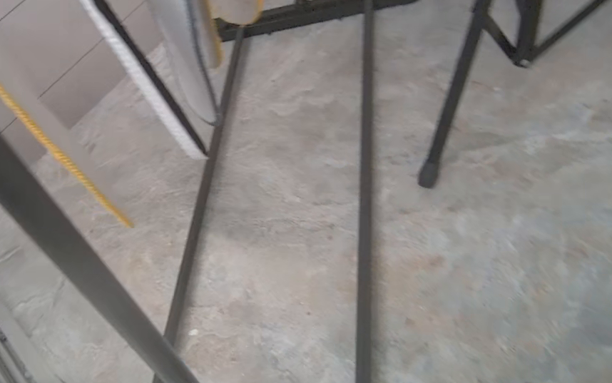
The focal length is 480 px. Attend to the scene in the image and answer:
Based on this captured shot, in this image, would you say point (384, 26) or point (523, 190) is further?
point (384, 26)

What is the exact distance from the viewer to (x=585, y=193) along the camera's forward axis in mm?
493

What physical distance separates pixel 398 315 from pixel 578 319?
0.429 feet

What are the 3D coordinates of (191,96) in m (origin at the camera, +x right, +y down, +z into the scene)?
(-0.105, -0.078, 0.417)

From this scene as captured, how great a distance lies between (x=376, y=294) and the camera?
0.467m

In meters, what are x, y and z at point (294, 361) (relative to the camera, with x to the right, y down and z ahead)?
(-0.015, 0.145, 0.441)

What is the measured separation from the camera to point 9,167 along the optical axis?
147mm

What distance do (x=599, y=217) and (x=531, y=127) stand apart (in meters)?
0.107

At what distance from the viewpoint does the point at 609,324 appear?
1.395 ft

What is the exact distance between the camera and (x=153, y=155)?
63.0 cm

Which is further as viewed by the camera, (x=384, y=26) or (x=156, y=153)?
(x=384, y=26)

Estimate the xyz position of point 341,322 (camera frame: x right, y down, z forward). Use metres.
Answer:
(0.027, 0.113, 0.456)

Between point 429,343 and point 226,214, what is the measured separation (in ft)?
0.806

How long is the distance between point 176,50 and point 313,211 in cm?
22.6

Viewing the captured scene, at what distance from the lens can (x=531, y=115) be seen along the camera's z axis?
21.76 inches

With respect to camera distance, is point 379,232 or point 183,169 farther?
point 183,169

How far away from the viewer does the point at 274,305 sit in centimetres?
47.6

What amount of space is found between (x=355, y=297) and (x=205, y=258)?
166mm

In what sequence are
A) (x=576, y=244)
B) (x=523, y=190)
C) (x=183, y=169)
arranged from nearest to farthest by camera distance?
(x=576, y=244) < (x=523, y=190) < (x=183, y=169)

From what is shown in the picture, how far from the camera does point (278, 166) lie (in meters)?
0.580

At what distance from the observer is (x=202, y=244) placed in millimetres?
533

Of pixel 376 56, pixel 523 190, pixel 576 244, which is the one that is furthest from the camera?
pixel 376 56

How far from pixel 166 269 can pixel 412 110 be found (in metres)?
0.328
